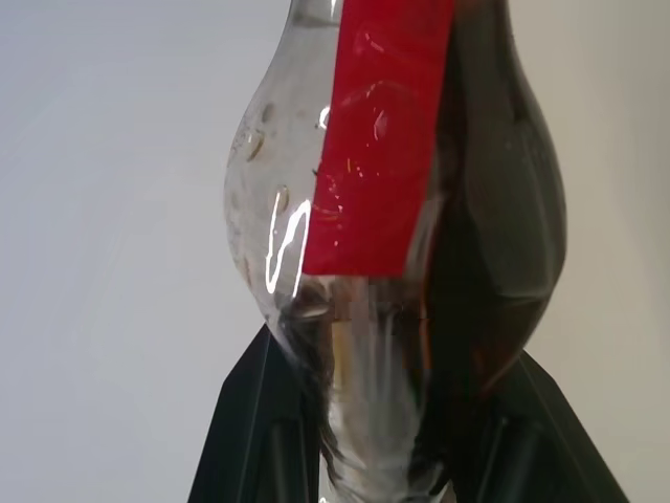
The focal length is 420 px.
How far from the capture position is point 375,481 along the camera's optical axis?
6.8cm

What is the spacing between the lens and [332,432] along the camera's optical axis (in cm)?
6.6

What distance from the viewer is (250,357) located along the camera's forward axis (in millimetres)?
72

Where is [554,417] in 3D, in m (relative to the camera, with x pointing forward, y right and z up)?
(0.066, 0.035, -0.027)

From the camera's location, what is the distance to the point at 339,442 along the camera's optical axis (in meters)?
0.07

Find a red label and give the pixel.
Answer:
(388, 157)

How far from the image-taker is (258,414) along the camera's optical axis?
6.2 cm

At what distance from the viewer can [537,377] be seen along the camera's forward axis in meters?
0.07

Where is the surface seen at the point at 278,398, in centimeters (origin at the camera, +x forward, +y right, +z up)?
(6.4, -0.9, -2.3)

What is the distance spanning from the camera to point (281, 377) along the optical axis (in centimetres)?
6.8

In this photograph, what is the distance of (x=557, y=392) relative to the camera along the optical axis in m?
0.07
